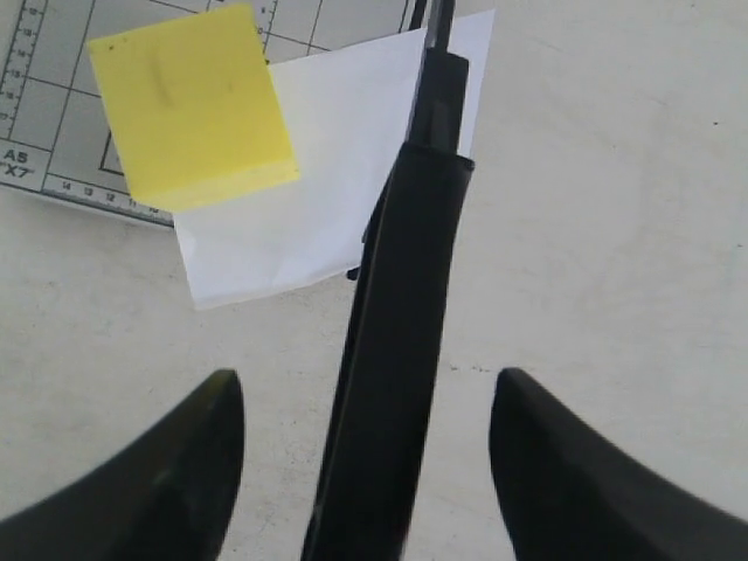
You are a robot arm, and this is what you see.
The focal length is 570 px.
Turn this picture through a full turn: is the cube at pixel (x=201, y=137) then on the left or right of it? left
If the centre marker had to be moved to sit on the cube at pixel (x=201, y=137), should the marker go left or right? left
